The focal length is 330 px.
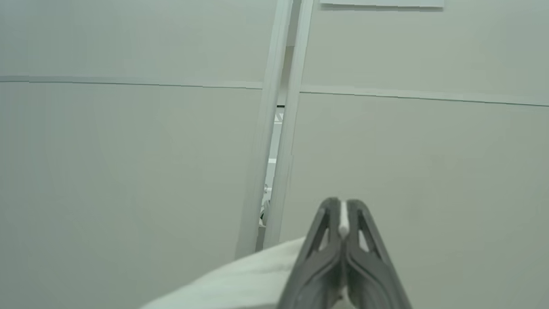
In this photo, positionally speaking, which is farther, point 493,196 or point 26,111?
point 26,111

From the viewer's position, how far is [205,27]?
80.5cm

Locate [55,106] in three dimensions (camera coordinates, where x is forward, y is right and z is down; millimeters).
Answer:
(813, -471, -103)

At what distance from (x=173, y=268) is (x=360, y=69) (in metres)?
0.534

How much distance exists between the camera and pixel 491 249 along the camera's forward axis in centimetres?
52.8

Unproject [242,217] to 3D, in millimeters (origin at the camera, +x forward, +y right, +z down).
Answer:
(637, -58, 118)

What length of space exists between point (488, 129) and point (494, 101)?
6.4 centimetres

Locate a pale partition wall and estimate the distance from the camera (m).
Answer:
[510,174], 0.563 m

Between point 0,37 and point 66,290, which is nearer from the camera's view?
point 66,290

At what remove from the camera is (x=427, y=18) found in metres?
0.698

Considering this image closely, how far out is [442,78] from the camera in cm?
64.8

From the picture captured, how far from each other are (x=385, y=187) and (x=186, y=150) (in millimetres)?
402

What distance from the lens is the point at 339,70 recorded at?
70.0 centimetres

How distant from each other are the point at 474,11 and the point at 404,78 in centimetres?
22.9

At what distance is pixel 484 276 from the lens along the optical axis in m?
0.514

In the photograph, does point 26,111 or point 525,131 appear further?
point 26,111

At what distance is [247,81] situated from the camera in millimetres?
735

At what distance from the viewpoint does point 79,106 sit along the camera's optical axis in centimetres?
79.9
